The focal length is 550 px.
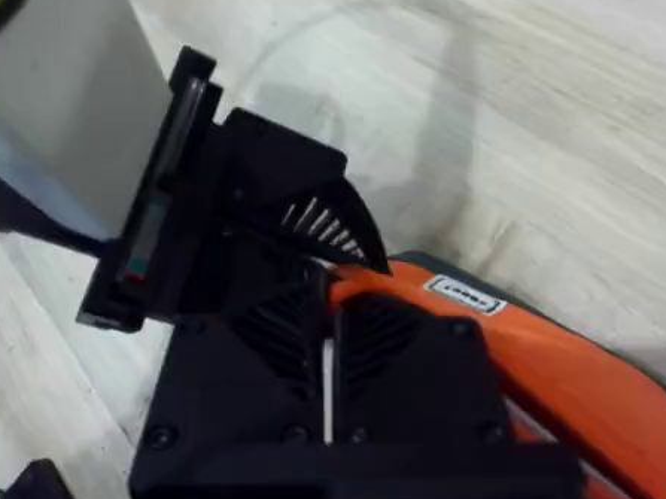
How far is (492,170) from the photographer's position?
320 mm

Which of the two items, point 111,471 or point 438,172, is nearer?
point 438,172

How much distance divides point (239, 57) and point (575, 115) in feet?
0.800

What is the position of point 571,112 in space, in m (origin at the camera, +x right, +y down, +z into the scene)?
(0.135, -0.078, 0.310)

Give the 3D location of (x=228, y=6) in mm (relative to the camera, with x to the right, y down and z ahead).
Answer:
(-83, -194, 429)

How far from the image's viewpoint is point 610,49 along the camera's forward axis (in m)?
0.310

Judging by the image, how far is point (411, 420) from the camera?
0.117 meters

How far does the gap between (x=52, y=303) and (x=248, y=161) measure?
0.965 ft

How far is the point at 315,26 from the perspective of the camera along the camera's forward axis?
0.393 m

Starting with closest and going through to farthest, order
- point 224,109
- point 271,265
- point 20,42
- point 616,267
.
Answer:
point 20,42 < point 271,265 < point 616,267 < point 224,109

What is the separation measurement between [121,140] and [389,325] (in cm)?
9.2

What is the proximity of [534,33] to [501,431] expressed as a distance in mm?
285

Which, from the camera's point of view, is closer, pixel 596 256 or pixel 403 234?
pixel 596 256

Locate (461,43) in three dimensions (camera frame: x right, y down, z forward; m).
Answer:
(0.081, -0.131, 0.346)

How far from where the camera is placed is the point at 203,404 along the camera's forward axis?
0.118m

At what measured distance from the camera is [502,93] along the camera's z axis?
12.91 inches

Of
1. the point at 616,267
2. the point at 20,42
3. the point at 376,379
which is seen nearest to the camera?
the point at 20,42

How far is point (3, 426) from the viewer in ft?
1.379

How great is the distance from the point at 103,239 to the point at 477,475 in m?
0.131

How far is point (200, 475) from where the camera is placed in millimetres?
98

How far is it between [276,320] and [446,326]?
0.151 ft

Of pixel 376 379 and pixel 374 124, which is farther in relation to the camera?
pixel 374 124

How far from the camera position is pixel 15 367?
1.406 ft
